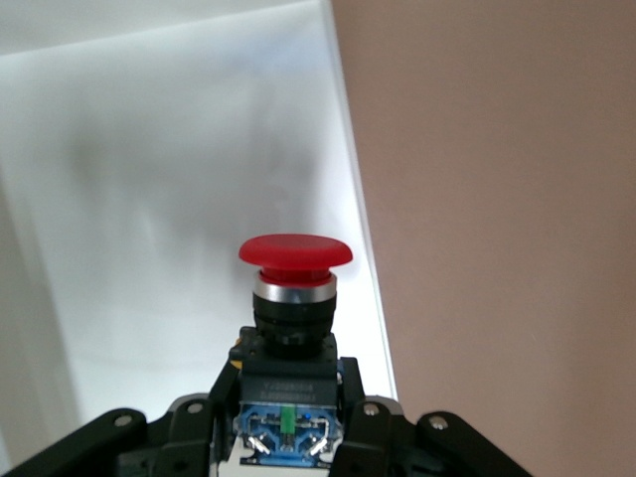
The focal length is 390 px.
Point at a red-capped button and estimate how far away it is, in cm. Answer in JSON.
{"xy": [292, 258], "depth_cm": 13.1}
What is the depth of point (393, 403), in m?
0.13
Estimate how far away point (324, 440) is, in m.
0.13
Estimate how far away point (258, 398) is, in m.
0.13
